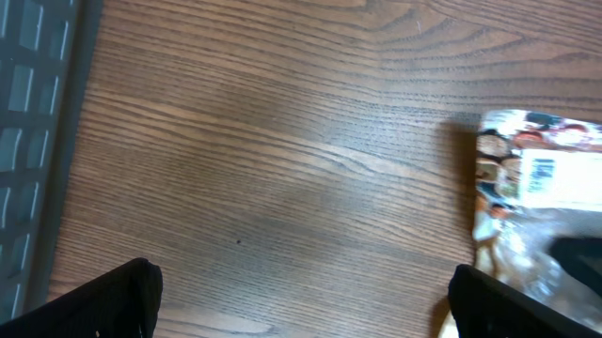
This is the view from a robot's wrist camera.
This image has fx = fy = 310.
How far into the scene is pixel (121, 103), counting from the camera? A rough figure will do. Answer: The camera is 10 in from pixel (121, 103).
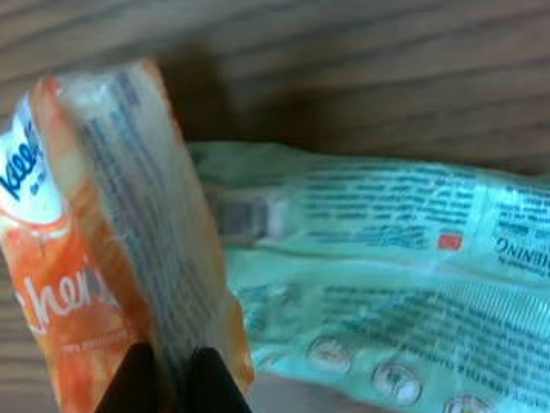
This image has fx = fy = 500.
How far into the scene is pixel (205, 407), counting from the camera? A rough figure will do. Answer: The camera is 3 in from pixel (205, 407).
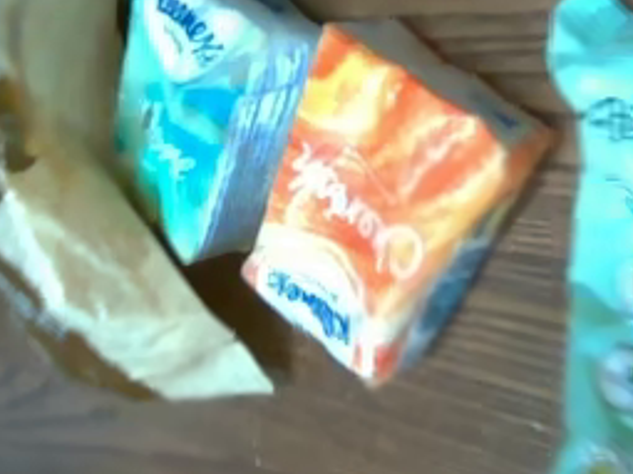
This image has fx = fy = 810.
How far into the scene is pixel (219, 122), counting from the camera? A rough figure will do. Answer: The camera is 8 in from pixel (219, 122).
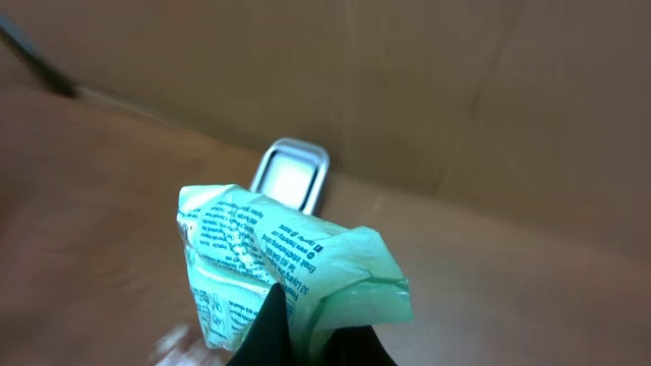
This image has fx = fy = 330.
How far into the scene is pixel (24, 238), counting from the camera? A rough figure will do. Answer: The camera is 19 in from pixel (24, 238).
